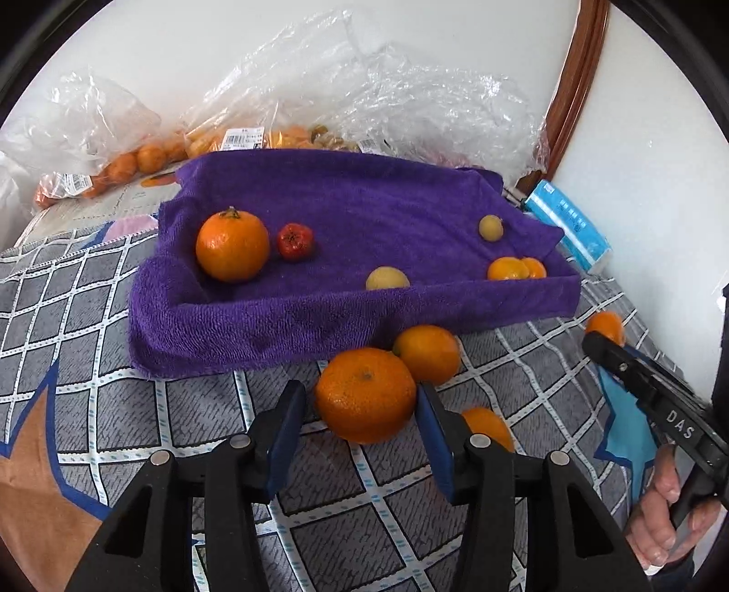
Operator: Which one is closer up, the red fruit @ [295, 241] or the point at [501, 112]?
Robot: red fruit @ [295, 241]
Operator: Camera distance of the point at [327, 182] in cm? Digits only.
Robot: 25.5
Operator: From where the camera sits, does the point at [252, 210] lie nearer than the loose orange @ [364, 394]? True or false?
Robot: False
